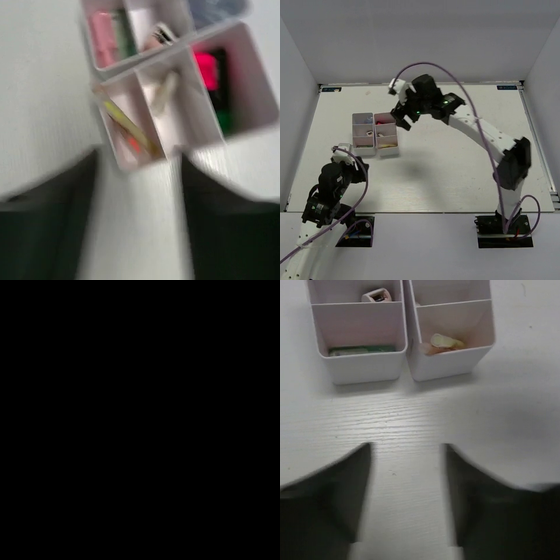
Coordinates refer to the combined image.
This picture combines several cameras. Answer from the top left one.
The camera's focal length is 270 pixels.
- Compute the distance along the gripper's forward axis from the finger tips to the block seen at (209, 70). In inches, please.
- around 5.1 inches
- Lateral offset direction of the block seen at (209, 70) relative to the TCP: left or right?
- right
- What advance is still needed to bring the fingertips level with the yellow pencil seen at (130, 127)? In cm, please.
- around 9.9 centimeters
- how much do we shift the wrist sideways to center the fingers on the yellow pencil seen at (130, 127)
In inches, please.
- 0.6 inches to the left
